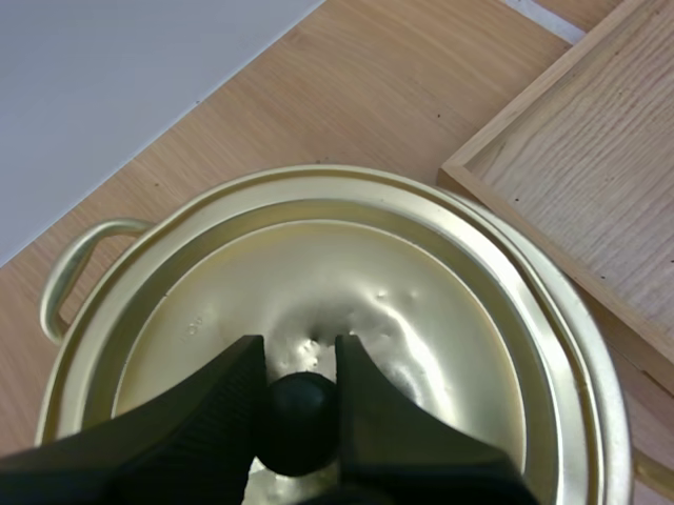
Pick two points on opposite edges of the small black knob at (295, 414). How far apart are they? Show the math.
Real size ≈ 2.7 cm
Edge pixels: (295, 374), (295, 476)
Apparent size = 476 - 374 = 102 px
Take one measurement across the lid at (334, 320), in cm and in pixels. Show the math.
Real size ≈ 15.6 cm
Edge pixels: (93, 291), (577, 351)
Apparent size = √((577 - 93)² + (351 - 291)²) = 488 px
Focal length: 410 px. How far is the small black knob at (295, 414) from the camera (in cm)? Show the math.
Distance from the camera = focal length × real size / apparent size = 410 × 2.7 / 102 = 10.9 cm
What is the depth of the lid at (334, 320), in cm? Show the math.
Distance from the camera = focal length × real size / apparent size = 410 × 15.6 / 488 = 13.1 cm
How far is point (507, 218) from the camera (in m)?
0.189
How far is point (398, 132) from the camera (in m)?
0.237
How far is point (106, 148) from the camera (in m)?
0.257
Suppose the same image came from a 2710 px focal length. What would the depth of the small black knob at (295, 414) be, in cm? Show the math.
Distance from the camera = focal length × real size / apparent size = 2710 × 2.7 / 102 = 71.7 cm
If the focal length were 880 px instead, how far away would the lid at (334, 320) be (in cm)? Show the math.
Distance from the camera = focal length × real size / apparent size = 880 × 15.6 / 488 = 28.1 cm
